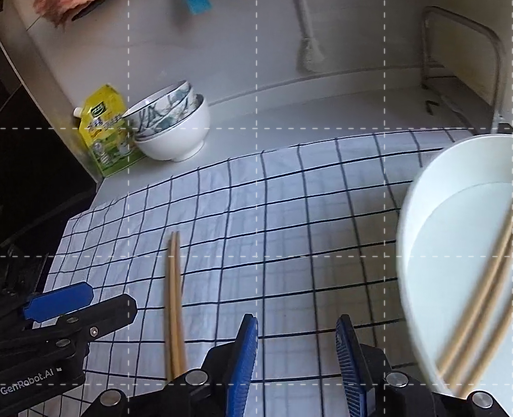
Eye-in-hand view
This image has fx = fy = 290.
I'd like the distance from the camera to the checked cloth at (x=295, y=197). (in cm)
Approximately 33.2 centimeters.
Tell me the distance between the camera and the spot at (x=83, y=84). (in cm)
46.7 centimeters from the camera.
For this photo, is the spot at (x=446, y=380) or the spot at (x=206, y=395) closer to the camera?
The spot at (x=206, y=395) is closer.
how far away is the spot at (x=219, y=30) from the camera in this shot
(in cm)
Approximately 41.5 centimeters.
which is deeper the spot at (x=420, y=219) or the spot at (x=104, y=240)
The spot at (x=104, y=240) is further.
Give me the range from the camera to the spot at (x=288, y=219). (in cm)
Approximately 31.4 centimeters.
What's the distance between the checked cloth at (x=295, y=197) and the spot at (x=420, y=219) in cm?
The distance is about 14.9 centimeters.
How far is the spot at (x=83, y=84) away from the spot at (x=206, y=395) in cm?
It comes to 61.1 centimeters.
